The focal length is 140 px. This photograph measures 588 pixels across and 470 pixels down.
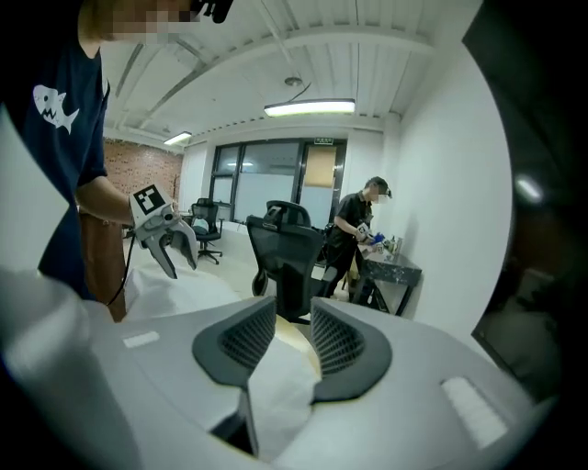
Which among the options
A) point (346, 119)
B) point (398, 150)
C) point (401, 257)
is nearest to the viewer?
point (401, 257)

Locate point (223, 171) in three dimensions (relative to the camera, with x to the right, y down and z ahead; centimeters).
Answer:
(-195.4, -159.6, 337.8)

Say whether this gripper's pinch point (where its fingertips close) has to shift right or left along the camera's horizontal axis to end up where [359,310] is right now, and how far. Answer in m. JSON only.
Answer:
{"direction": "right", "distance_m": 0.047}

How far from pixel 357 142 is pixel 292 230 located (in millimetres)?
2363

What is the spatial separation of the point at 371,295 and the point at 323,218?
6.023ft

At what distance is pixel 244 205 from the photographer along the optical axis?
3282mm

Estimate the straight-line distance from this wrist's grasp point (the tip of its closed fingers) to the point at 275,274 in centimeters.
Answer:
77.4

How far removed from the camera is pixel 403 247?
1.275m

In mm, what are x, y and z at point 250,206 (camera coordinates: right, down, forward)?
(-1082, -565, 3229)

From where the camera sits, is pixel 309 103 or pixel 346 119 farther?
pixel 346 119

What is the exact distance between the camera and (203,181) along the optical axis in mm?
3268

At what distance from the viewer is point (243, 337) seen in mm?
64

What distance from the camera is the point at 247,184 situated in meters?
3.203

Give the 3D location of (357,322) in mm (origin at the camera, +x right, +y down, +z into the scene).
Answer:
(34, 50, 62)

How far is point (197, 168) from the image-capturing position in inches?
127.89

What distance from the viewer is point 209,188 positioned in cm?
352.5

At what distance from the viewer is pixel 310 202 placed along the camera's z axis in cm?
282.8

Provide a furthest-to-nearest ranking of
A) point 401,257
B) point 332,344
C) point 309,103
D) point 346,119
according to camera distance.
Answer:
point 346,119, point 309,103, point 401,257, point 332,344

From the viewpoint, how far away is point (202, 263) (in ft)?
6.823

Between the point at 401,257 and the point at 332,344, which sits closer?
the point at 332,344

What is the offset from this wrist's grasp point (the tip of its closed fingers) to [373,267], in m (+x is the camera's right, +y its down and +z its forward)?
(0.621, 0.247, 0.871)

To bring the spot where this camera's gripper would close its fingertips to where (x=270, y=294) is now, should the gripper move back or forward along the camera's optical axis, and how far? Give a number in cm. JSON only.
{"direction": "forward", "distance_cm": 75.0}

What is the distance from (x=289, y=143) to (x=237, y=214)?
6.970ft

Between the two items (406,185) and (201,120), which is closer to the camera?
(406,185)

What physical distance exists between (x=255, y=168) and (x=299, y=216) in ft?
9.488

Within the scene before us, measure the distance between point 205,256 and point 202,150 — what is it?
118.16 inches

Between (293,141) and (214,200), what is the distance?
8.729 ft
